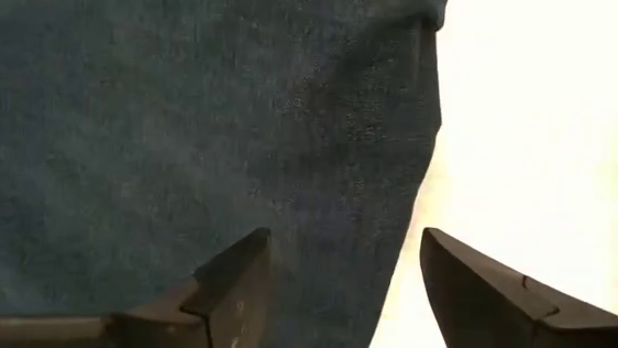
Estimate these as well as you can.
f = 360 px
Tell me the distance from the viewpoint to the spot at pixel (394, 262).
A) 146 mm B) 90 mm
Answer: A
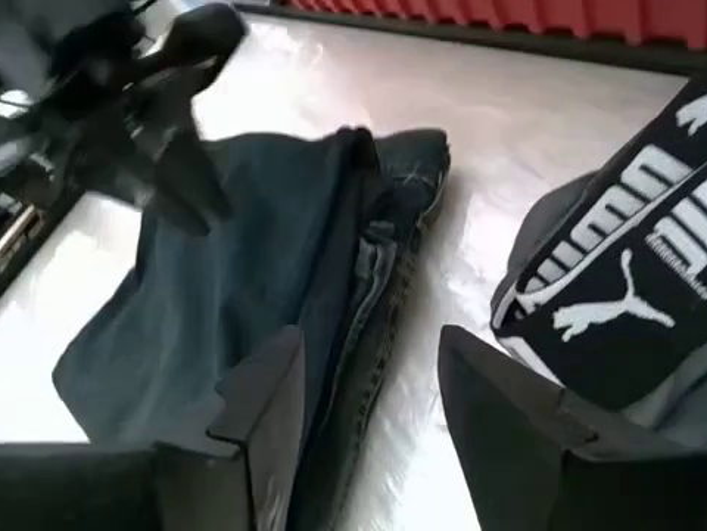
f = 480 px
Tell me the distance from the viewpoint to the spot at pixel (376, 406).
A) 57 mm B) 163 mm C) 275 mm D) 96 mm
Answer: C
